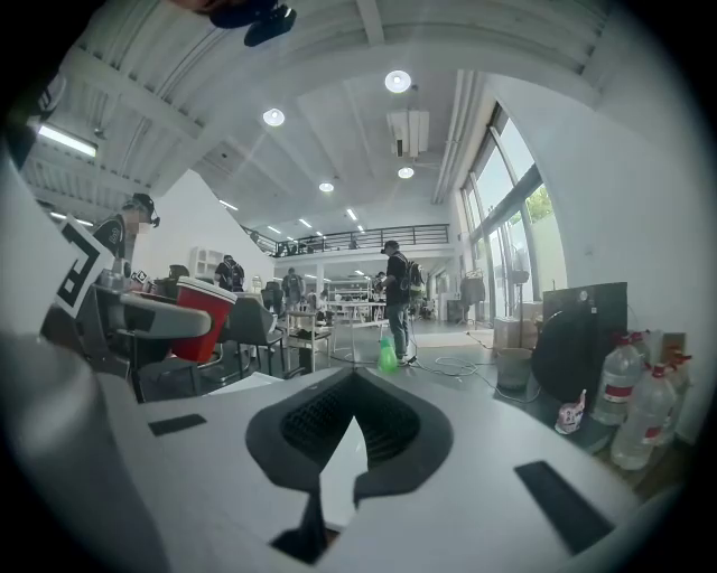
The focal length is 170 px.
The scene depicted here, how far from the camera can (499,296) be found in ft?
10.66

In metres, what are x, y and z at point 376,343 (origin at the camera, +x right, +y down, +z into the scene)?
(0.375, 1.091, 3.009)

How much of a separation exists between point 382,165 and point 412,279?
519.0 cm

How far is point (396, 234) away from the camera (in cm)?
638.7

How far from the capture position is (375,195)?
21.321ft

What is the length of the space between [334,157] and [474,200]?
4660mm

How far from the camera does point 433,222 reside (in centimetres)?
599.4

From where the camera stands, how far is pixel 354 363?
6.693ft

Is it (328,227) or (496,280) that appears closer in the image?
(496,280)

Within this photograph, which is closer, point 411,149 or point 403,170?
point 411,149

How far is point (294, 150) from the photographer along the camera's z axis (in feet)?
14.96

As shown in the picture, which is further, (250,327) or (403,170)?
(403,170)

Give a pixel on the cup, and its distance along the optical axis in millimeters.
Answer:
(198, 300), 136 millimeters

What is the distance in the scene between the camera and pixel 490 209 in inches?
124.24

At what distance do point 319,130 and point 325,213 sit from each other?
3.61m

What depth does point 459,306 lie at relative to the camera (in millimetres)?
4676

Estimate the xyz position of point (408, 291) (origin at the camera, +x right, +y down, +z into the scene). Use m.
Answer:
(0.602, 0.089, 1.920)

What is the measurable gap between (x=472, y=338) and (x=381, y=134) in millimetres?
5754
